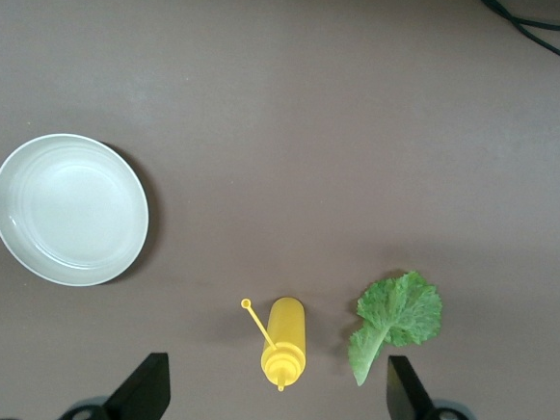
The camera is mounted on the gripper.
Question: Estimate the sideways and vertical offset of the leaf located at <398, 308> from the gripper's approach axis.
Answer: 14.0 cm right, 9.0 cm down

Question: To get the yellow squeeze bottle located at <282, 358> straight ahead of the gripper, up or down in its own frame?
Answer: down

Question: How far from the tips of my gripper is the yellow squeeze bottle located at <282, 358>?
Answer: about 23.1 cm

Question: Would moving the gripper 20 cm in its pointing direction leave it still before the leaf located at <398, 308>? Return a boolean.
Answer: true

